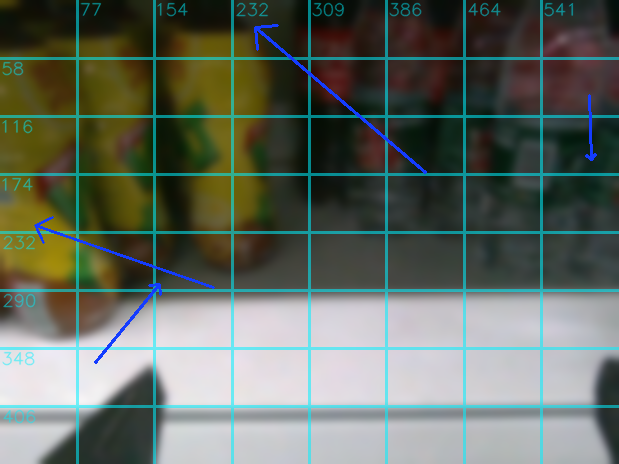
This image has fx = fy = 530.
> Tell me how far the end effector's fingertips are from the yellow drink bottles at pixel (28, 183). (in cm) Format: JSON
{"answer_cm": 25.3}
